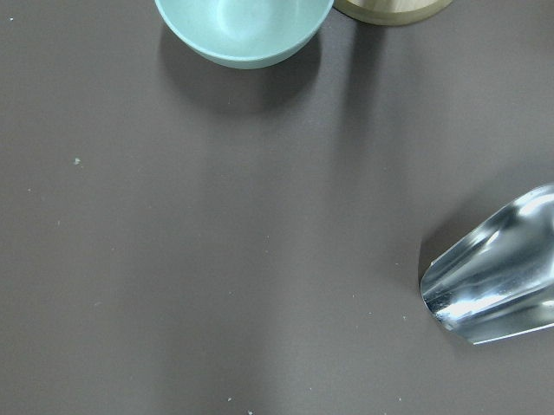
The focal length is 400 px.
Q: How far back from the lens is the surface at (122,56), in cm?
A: 33.7
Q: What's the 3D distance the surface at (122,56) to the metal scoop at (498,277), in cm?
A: 34.6
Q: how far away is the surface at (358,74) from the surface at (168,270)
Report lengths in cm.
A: 22.6
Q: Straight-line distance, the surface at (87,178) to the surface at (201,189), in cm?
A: 9.5
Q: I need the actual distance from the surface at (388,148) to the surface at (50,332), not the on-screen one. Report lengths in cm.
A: 31.3
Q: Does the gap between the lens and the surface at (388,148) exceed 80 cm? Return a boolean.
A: false
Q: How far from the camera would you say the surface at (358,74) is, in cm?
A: 33.4
